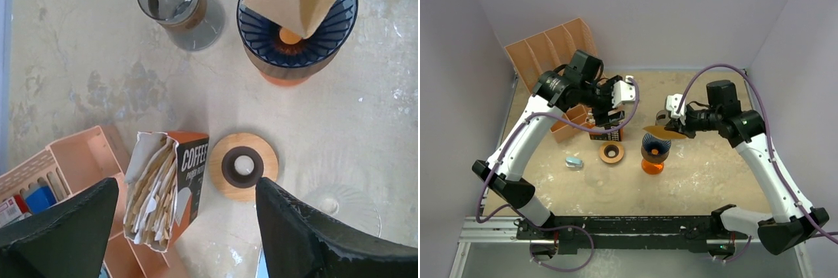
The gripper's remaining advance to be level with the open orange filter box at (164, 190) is 11.0 centimeters.
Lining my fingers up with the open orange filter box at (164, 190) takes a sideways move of 3.6 centimeters left.
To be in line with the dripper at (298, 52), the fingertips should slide 9.8 centimeters right.
